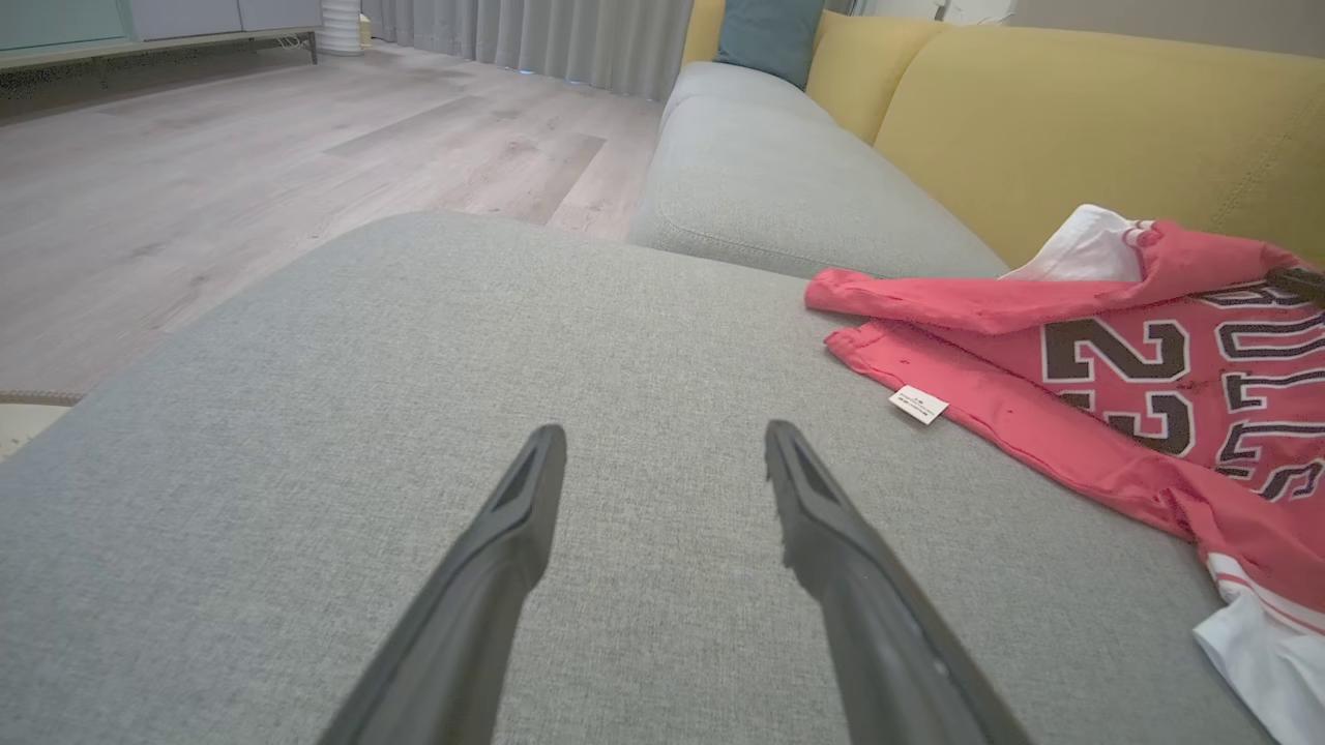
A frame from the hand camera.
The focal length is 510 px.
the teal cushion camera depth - 90.7 inches
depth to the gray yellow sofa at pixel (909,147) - 48.4 inches
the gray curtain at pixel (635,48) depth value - 125.1 inches
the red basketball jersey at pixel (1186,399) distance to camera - 11.0 inches
